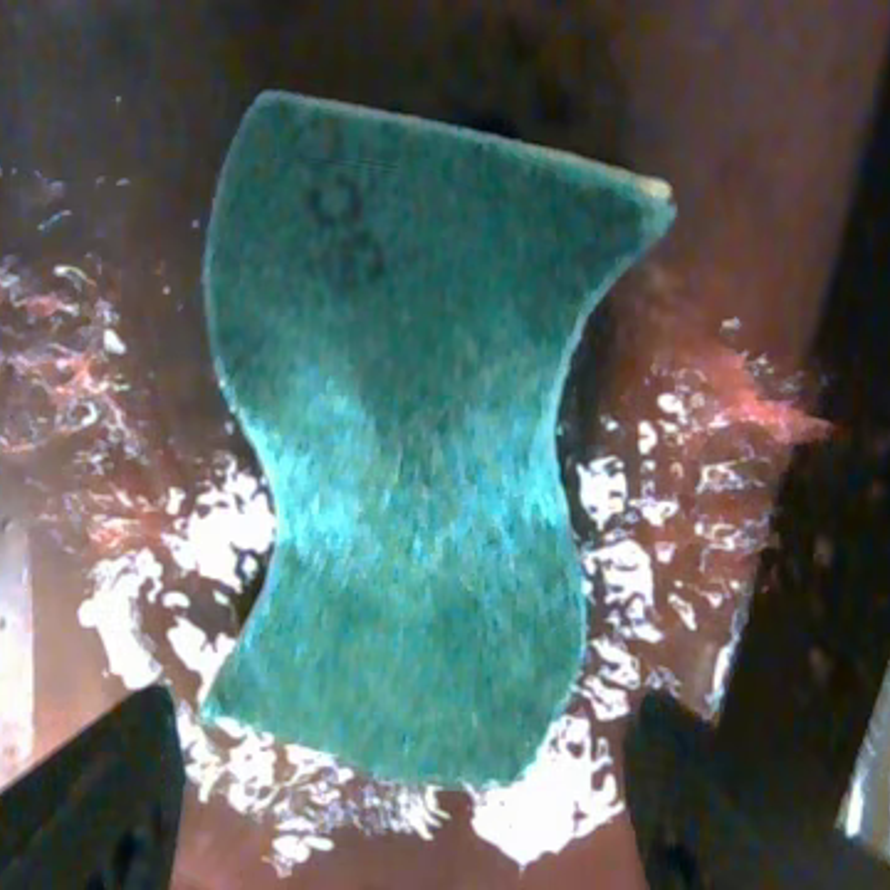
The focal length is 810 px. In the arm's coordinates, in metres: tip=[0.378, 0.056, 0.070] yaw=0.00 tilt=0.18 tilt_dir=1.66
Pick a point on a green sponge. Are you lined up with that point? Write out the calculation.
Green sponge: at (411, 446)
Where the gripper would land: (403, 538)
Gap right in the picture ~ 0.001 m
Gap up in the picture ~ 0.018 m
Picture right, in the arm's axes = (cos(yaw), sin(yaw)) = (cos(0.00), sin(0.00)) = (1.000, 0.000)
Picture up, in the arm's axes = (-sin(yaw), cos(yaw)) = (0.000, 1.000)
Move = gap right * picture right + gap up * picture up = 0.001 * (1.000, 0.000) + 0.018 * (0.000, 1.000) = (0.001, 0.018) m
Goal = tip + move = (0.378, 0.056) + (0.001, 0.018) = (0.379, 0.074) m
Length of the move = sqrt(0.001**2 + 0.018**2) = 0.018 m
Lined up (within 0.02 m)? 0.018 < 0.02, so yes
